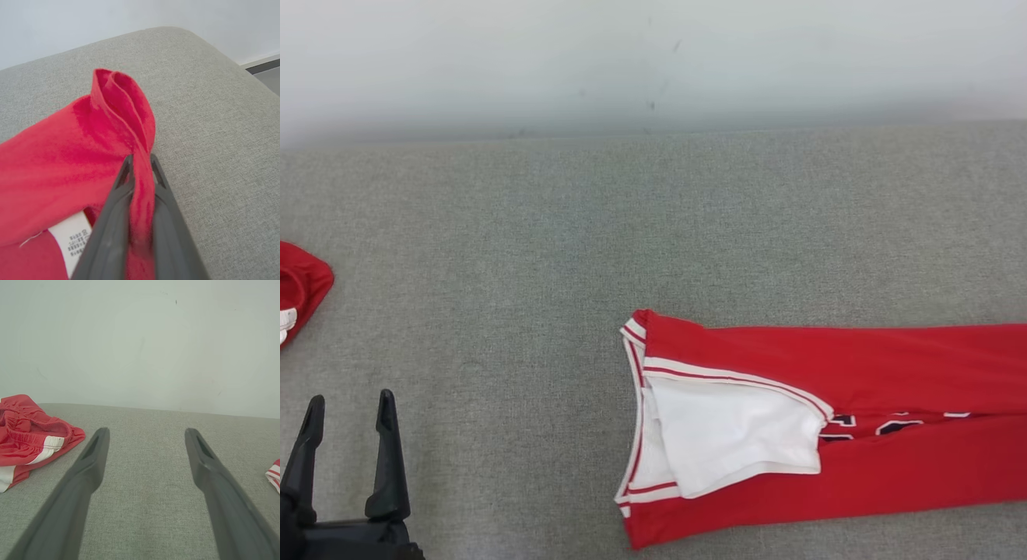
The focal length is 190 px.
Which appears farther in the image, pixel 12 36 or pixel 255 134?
pixel 12 36

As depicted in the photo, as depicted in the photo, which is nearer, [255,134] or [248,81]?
[255,134]

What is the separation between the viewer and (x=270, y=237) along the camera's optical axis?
12.3cm

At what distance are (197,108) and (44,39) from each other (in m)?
0.439

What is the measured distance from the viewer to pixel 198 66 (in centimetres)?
28.4

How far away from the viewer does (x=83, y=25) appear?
479 mm

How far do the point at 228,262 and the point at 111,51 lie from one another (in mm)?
351

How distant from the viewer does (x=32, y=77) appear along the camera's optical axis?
0.324 m

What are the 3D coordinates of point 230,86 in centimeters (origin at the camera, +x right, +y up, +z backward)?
(11.5, 6.8, -24.1)

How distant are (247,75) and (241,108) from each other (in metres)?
0.075

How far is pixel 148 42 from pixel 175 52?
69mm

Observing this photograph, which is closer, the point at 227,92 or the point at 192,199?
the point at 192,199

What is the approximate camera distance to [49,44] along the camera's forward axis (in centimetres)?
48.4

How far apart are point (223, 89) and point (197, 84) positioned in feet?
0.111

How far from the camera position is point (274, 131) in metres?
0.185

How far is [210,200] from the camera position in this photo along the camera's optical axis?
0.145m

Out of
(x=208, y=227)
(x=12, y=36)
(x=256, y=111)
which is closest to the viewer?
(x=208, y=227)

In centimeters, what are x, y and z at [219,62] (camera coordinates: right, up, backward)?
(11.9, 11.6, -28.9)

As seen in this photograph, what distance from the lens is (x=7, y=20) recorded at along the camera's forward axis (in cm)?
43.3

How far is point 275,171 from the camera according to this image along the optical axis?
0.155 metres

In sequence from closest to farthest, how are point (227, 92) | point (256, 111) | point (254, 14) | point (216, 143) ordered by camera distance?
point (216, 143), point (256, 111), point (227, 92), point (254, 14)

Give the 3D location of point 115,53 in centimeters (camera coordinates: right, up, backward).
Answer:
(-4.2, 14.9, -34.3)

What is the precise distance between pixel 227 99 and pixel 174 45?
0.570 ft
